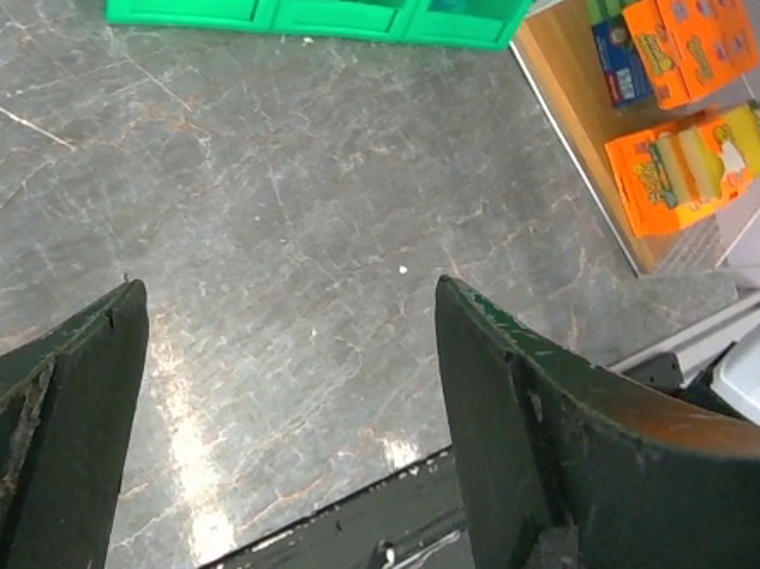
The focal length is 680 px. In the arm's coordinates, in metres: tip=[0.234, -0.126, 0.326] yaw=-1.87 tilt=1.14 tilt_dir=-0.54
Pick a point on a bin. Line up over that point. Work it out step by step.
Bin: at (254, 9)
Spot straight below the gripper: (64, 333)
Offset right in the image: about 0.110 m
Offset up in the image: about 0.227 m
Image right, in the arm's axes = (cos(yaw), sin(yaw)) = (cos(-1.87), sin(-1.87)) = (-0.295, -0.956)
Image up, in the arm's axes = (-sin(yaw), cos(yaw)) = (0.956, -0.295)
Move = offset right * image right + offset up * image up = 0.110 * (-0.295, -0.956) + 0.227 * (0.956, -0.295) = (0.185, -0.172) m
Goal = tip + move = (0.234, -0.126) + (0.185, -0.172) = (0.419, -0.298) m
Distance to move = sqrt(0.185^2 + (-0.172)^2) = 0.253 m
Already lined up (within 0.02 m)? 0.253 >= 0.02, so no
